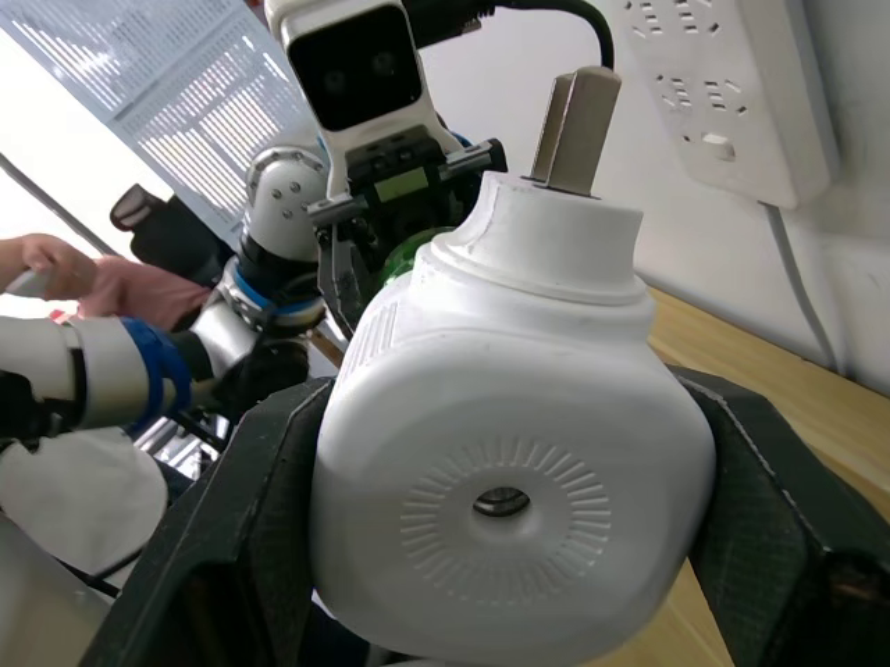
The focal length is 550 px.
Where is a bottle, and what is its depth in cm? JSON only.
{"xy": [511, 485], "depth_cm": 7.5}
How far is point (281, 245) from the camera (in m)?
0.308
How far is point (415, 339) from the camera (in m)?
0.071
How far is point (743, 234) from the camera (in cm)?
38.2
